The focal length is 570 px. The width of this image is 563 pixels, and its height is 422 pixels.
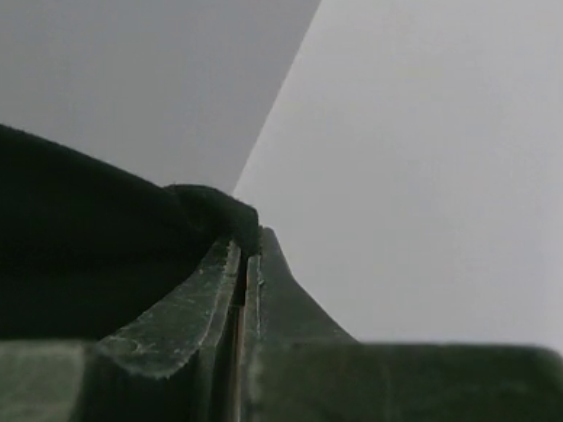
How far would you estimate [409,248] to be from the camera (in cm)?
52.0

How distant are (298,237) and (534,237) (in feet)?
1.05

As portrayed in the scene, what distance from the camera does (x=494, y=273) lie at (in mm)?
442

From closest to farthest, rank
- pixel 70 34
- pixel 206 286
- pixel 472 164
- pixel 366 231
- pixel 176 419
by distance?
pixel 176 419 < pixel 206 286 < pixel 472 164 < pixel 366 231 < pixel 70 34

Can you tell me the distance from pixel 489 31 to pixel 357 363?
51.2cm

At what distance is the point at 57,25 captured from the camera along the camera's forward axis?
0.70 metres

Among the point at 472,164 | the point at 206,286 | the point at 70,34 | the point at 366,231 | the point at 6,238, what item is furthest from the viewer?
the point at 70,34

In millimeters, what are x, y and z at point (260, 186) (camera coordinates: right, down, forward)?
(-30, -36, 815)

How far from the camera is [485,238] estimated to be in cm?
45.4

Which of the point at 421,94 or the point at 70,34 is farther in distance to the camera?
the point at 70,34

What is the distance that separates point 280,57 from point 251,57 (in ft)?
0.14

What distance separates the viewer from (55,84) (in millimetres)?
745

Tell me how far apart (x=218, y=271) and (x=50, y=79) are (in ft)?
2.36

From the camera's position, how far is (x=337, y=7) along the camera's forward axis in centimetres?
71.8

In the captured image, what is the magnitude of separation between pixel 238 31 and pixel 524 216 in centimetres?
47.7

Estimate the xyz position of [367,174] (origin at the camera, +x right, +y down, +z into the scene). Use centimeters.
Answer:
(8.9, -3.8, 59.4)

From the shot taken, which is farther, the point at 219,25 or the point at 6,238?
the point at 219,25

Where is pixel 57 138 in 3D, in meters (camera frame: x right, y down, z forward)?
(-0.317, -0.103, 0.793)

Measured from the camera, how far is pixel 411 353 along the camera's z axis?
0.03 m

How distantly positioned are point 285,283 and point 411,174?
0.45 metres

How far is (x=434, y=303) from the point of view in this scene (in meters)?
0.48

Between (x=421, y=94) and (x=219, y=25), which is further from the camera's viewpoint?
(x=219, y=25)

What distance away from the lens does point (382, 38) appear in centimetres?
61.8
